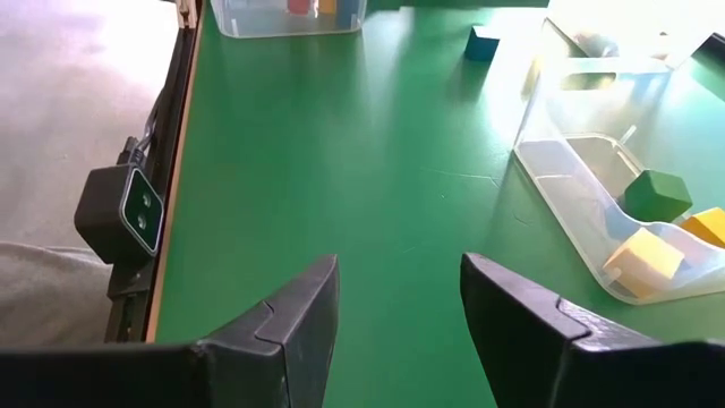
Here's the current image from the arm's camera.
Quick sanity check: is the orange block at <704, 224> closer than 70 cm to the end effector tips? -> yep
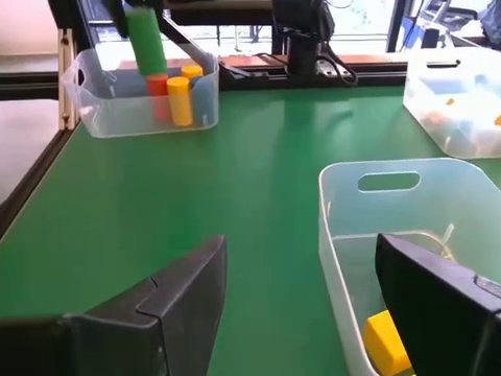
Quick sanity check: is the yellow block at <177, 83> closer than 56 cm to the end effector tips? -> yep
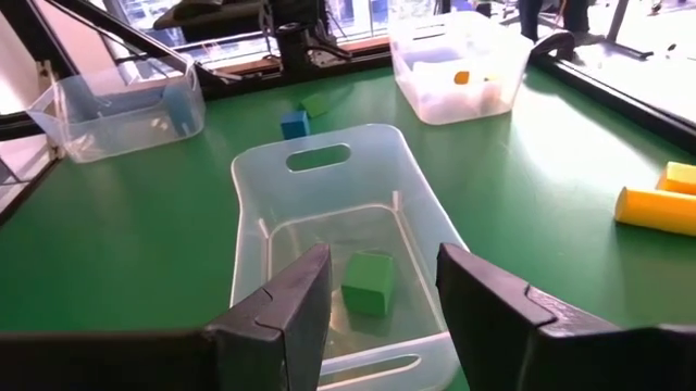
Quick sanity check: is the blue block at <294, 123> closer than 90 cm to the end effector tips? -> yep
